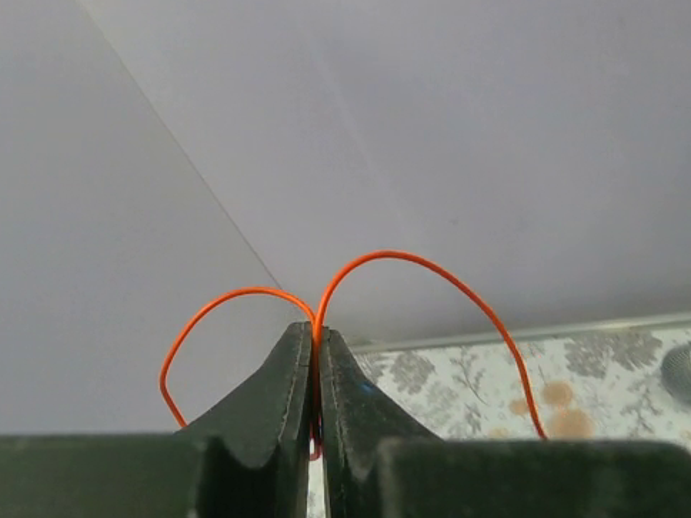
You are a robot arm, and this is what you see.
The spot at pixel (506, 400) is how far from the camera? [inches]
23.2 inches
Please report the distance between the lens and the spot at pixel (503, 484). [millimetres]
32 millimetres
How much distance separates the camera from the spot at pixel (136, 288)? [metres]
0.580 metres
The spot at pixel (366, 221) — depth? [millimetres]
651 millimetres
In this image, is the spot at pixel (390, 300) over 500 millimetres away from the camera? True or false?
true
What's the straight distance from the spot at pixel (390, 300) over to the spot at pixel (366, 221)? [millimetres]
130 millimetres
